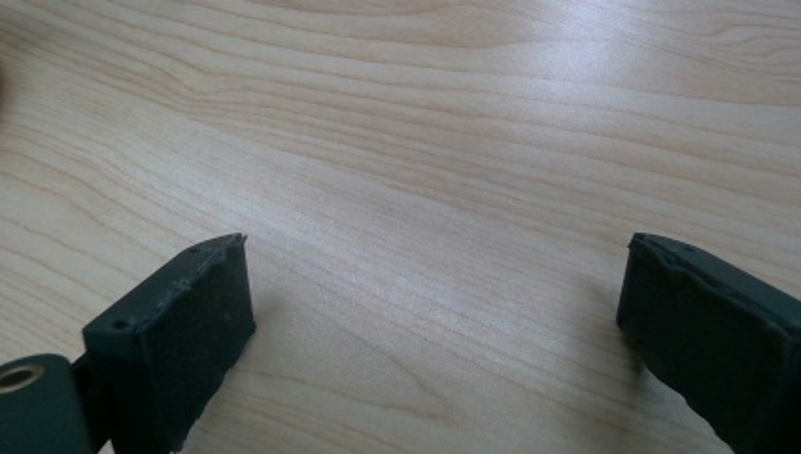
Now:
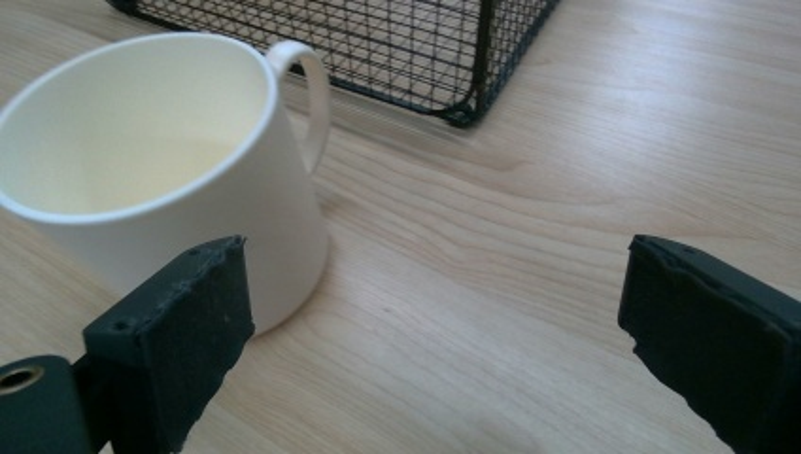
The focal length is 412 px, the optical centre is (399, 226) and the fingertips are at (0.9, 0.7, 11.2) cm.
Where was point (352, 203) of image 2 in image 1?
[66, 33]
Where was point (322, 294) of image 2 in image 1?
out of view
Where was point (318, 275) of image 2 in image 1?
out of view
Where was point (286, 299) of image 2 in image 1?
out of view
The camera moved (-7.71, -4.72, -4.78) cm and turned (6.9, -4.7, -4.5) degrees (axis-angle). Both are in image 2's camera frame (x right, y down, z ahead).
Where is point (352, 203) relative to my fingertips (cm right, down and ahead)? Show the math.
Match in image 1: (66, 33)
Lens distortion: small
Corrected for the turn = (66, 33) rotated by (-6.9, 4.7, 4.5) degrees = (145, 78)
Parallax in x = 145 - 352 = -207 px
Pixels from centre = 145 - 399 = -254 px
Depth = (focal length · move right - pixels from centre · move ahead) / parallax = (412 · (-7.71) - (-254) · (-4.78)) / (-207) = (-3176.52 - 1214.12) / (-207) = -4390.64 / (-207) = 21.2 cm
Right of the camera = (x - centre x) · depth / focal length = (352 - 399) · 21.2 / 412 = -2.4 cm
Down from the camera = (y - centre y) · depth / focal length = (203 - 226) · 21.2 / 412 = -1.2 cm
From the fingertips = (right, down, depth) - fingertips = (-2.4, -1.2, 21.2) - (0.9, 0.7, 11.2) = (-3.3, -1.9, 10.0) cm
Between the fingers? no
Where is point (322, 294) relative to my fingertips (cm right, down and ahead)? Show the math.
Match in image 1: out of view, so can't triangulate
Depth ≈ 18.2 cm
Right of the camera = (x - centre x) · depth / focal length = (322 - 399) · 18.2 / 412 = -3.4 cm
Down from the camera = (y - centre y) · depth / focal length = (294 - 226) · 18.2 / 412 = 3.0 cm
From the fingertips = (right, down, depth) - fingertips = (-3.4, 3.0, 18.2) - (0.9, 0.7, 11.2) = (-4.3, 2.3, 7.0) cm
Between the fingers? no
